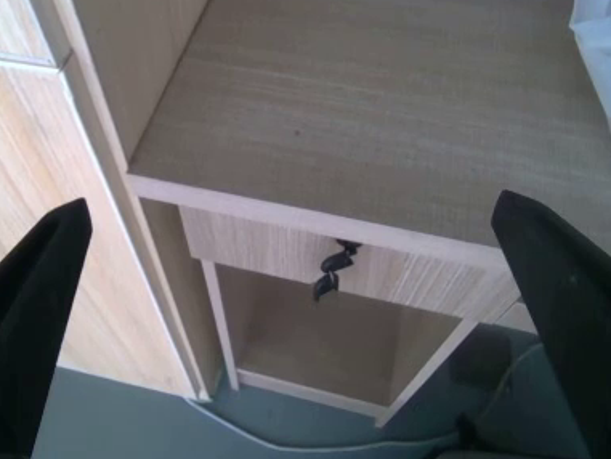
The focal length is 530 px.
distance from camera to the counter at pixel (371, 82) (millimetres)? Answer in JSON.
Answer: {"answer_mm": 460}
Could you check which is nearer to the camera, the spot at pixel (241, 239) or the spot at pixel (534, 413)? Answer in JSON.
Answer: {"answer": "spot at pixel (241, 239)"}
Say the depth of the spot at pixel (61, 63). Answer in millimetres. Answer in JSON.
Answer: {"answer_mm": 291}
